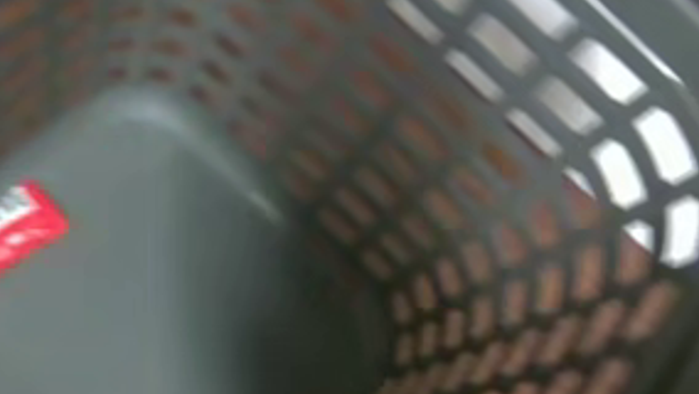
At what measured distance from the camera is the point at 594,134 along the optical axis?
321 millimetres

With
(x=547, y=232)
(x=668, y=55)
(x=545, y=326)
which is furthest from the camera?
(x=547, y=232)

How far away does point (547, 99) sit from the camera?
327 mm

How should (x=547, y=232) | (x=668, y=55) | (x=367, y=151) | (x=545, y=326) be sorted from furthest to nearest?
(x=367, y=151)
(x=547, y=232)
(x=545, y=326)
(x=668, y=55)

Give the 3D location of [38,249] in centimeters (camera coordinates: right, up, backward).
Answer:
(-16.1, -2.7, -39.9)

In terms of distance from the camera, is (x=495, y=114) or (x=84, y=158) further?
(x=84, y=158)

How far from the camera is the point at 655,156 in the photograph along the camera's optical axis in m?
0.307

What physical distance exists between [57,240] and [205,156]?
9.7cm

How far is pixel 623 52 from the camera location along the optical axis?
0.298m

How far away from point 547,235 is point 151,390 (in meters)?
0.203

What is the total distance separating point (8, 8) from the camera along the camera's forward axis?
0.323 metres

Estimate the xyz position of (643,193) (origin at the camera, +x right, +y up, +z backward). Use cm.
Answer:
(11.0, 0.0, -31.5)

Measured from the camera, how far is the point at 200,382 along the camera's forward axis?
1.304ft

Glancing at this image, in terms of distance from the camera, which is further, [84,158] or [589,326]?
[84,158]

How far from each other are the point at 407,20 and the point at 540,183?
0.088m

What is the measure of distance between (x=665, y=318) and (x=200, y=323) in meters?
0.234

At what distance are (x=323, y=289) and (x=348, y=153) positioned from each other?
0.083m

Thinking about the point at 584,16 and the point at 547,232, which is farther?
the point at 547,232

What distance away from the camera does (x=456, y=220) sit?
0.391 metres

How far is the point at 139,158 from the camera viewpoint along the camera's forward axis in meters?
0.443

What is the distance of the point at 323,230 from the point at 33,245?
0.157 meters

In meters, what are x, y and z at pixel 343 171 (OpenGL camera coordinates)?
(-0.004, 0.013, -0.419)

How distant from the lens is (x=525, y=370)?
311 mm
